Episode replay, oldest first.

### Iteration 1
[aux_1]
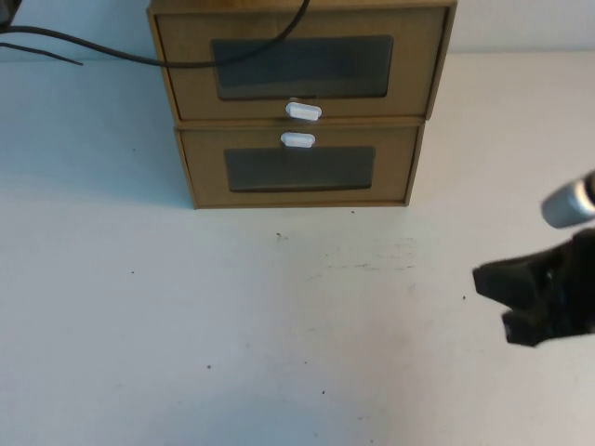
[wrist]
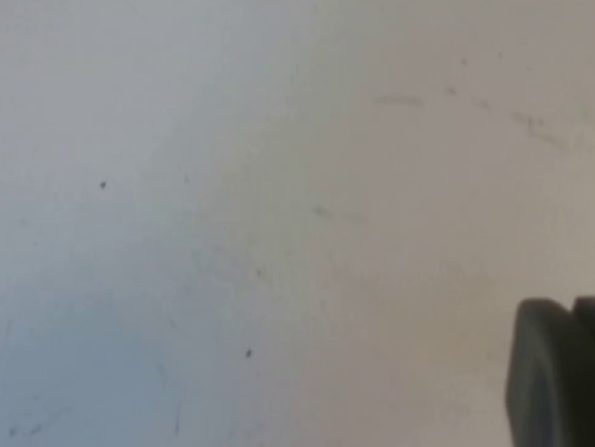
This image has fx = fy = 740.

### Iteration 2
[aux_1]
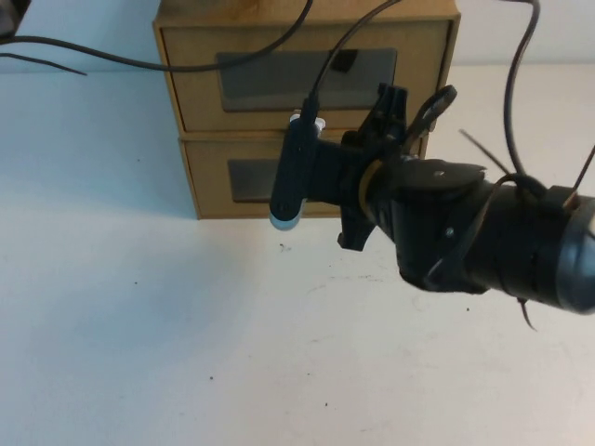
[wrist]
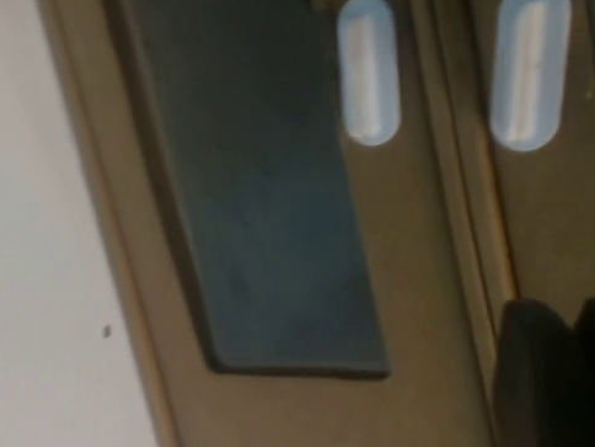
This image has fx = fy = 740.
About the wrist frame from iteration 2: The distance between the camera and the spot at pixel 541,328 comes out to 9.3 centimeters.
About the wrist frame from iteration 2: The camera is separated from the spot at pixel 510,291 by 17.7 centimeters.

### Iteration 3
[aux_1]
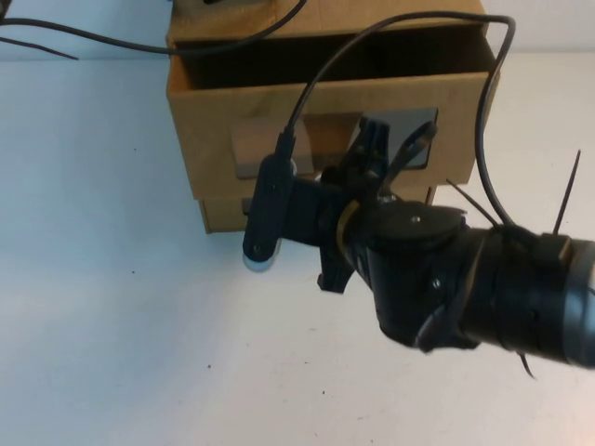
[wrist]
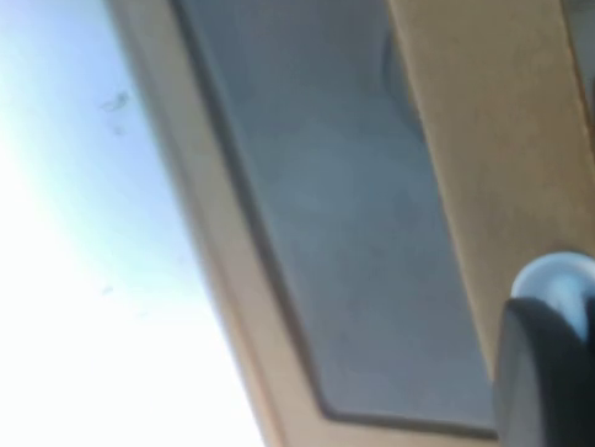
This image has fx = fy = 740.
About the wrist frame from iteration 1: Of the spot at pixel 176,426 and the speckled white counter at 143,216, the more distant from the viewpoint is the speckled white counter at 143,216.
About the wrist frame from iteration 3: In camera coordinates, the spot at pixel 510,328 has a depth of 11.0 centimeters.
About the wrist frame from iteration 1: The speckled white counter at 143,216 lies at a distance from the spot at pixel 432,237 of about 14.8 centimeters.
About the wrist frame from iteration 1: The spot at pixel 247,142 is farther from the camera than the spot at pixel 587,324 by 29.3 centimeters.
